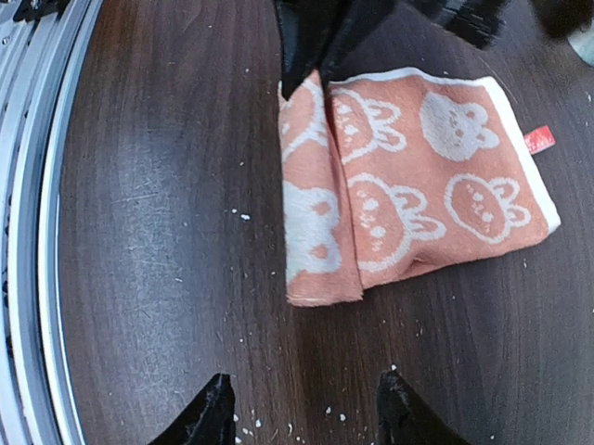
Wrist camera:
Of left or right, which half of the picture lacks the part of the cloth seen at (411, 178)?
left
If the arm jogs its gripper a bit to the left in the camera image, does that move it away from or toward the small red tag seen at (539, 139)?
away from
On a round trip from its current spot to the small red tag seen at (539, 139) and back, does the gripper's outbound leg head left in the camera view?
no
